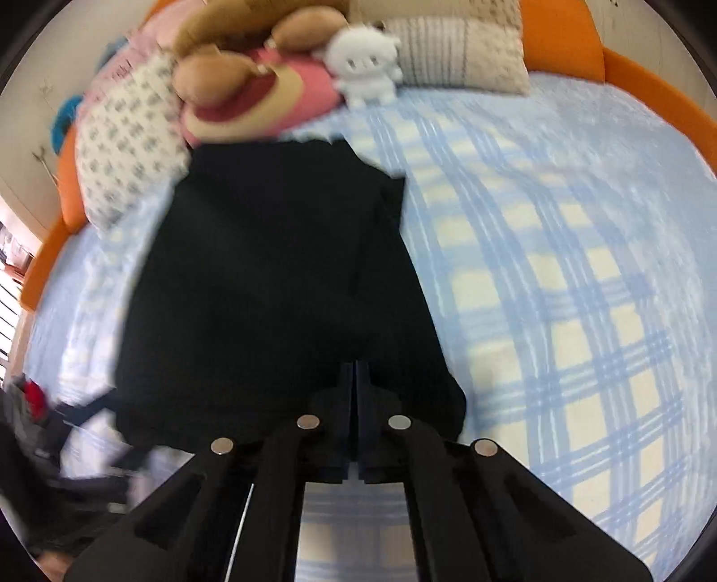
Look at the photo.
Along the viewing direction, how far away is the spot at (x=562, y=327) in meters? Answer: Around 0.13 meters.
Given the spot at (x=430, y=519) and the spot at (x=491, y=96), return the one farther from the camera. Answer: The spot at (x=491, y=96).
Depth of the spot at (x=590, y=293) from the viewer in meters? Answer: Around 0.14 meters.
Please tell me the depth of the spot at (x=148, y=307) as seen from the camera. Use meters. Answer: Around 0.18 meters.
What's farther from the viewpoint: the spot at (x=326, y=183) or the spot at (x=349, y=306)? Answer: The spot at (x=326, y=183).
